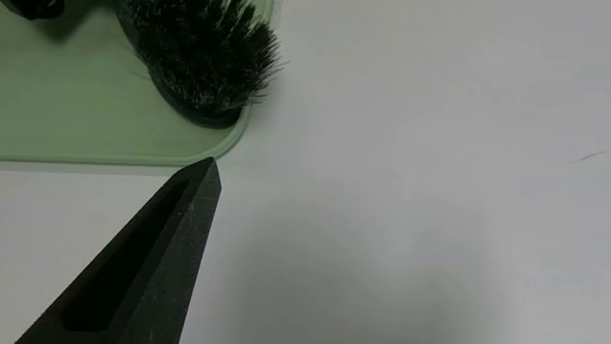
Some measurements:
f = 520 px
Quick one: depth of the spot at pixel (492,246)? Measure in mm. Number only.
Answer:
262
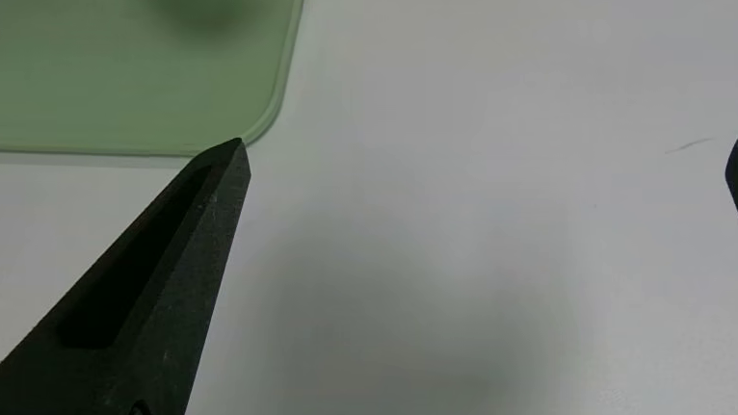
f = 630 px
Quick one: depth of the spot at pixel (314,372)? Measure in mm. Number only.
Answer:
270
